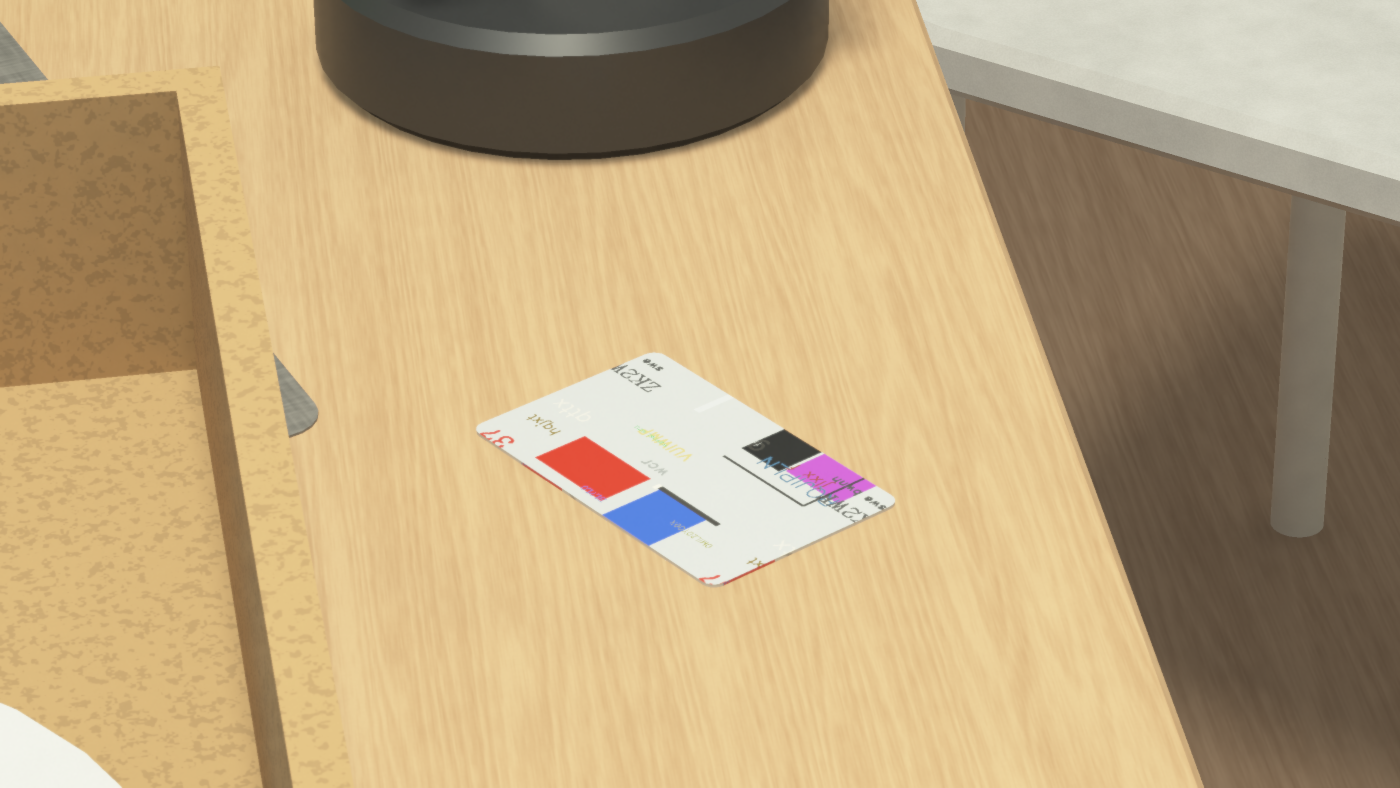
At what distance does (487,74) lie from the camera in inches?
45.89

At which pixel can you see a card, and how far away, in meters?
(685,469), 1.052 meters

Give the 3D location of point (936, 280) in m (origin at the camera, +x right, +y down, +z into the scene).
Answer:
(0.056, -0.027, 1.126)

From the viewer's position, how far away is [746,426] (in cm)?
106.7

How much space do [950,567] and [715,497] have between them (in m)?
0.058

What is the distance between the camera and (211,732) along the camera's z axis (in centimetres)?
96.1

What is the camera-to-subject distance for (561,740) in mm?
964

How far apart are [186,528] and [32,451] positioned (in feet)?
0.162

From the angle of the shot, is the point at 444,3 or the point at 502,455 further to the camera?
the point at 444,3

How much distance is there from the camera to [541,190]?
3.824 feet

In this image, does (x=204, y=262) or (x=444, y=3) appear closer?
(x=204, y=262)

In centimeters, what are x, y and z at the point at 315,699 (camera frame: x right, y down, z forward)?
(-6.9, 5.5, 84.4)

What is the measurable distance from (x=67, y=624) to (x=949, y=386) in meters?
0.216

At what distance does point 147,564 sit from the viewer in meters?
1.015

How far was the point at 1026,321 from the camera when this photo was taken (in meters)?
1.109

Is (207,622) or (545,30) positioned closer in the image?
(207,622)

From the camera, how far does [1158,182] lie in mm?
2816

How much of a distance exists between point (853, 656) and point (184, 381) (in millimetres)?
185
